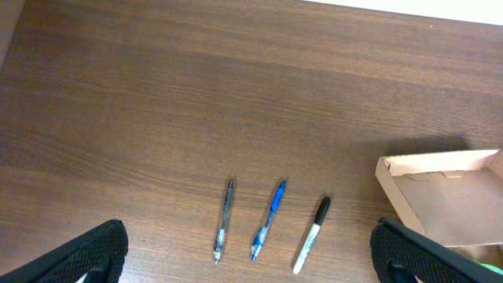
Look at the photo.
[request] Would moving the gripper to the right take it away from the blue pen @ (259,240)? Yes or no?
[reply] no
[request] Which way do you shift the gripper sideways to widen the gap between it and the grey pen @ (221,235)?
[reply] right
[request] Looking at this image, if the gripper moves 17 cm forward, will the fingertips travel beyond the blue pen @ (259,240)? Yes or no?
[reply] no
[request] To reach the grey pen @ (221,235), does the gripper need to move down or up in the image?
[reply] down
